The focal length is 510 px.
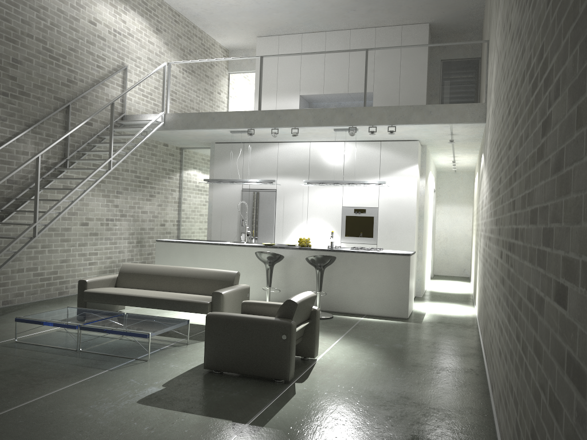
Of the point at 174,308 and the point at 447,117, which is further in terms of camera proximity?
the point at 447,117

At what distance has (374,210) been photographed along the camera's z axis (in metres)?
9.67

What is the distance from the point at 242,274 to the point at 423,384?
4443 millimetres

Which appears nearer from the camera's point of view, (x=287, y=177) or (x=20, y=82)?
(x=20, y=82)

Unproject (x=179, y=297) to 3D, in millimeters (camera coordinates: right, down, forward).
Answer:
(-1381, 943, 6168)

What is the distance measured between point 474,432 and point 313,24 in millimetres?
10311

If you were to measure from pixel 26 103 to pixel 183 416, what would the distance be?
5989 millimetres

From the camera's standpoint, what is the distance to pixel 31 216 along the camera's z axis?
7721 mm

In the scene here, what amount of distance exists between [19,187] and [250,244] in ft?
11.9

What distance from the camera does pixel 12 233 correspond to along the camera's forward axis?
740 cm

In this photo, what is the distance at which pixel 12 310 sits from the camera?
7.09m

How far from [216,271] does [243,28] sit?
7645 mm

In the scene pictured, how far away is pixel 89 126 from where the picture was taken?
8.84 meters

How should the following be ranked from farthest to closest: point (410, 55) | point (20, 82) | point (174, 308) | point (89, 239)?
1. point (410, 55)
2. point (89, 239)
3. point (20, 82)
4. point (174, 308)

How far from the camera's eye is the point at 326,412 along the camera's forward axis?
12.3 feet

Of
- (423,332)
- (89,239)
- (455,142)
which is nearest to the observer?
(423,332)

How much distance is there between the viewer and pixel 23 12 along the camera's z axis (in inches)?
293

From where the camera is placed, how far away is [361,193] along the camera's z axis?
9752 millimetres

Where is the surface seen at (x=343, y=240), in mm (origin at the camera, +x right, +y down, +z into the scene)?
(971, 405, 9842)

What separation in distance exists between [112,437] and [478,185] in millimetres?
8437

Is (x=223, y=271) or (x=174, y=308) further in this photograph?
(x=223, y=271)

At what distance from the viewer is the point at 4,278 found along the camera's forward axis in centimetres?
731

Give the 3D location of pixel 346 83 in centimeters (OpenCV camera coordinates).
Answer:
(126, -323, 1204)
